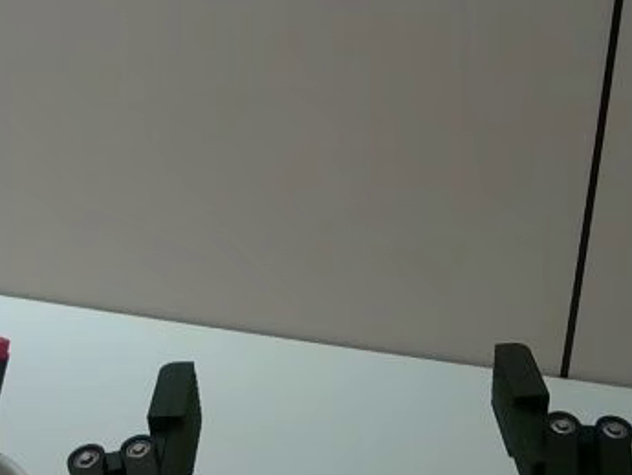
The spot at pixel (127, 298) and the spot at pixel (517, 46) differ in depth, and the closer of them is the spot at pixel (517, 46).
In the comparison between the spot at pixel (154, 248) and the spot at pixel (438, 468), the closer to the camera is the spot at pixel (438, 468).
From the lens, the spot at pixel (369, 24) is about 37.1 centimetres away.
